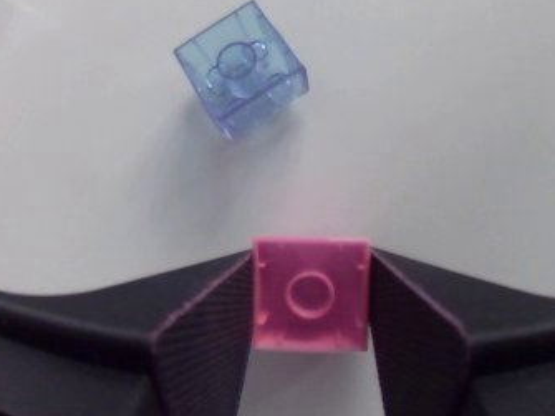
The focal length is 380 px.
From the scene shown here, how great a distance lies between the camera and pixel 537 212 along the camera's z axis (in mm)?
111

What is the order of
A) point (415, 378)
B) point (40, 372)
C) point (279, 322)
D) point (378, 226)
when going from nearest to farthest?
point (40, 372) < point (415, 378) < point (279, 322) < point (378, 226)

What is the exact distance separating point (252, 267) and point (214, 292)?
2.9cm

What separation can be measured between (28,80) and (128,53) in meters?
0.061

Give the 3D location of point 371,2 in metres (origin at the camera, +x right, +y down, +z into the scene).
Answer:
(0.035, -0.078, 0.124)

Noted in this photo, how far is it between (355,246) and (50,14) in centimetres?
18.3

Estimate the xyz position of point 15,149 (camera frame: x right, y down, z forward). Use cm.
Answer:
(-12.5, -2.2, 14.6)

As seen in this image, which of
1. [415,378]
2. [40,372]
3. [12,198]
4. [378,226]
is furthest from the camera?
[12,198]

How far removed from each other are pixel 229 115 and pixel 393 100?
57 millimetres

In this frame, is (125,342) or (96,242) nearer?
(125,342)

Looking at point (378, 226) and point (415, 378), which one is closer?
point (415, 378)

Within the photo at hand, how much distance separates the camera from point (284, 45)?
0.104 metres

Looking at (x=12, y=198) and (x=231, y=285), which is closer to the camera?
(x=231, y=285)

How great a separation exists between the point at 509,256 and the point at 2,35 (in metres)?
0.267

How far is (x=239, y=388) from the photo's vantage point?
0.089 m

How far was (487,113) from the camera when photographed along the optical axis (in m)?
0.115

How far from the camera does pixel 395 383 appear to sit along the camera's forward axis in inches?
2.93

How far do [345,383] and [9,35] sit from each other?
0.233 m

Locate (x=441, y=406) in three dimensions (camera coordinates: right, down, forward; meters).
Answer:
(0.024, 0.031, 0.048)

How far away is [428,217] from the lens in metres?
0.117

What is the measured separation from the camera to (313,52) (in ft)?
0.414

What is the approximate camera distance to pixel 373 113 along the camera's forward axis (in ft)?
0.400

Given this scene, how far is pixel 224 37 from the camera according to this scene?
109 mm
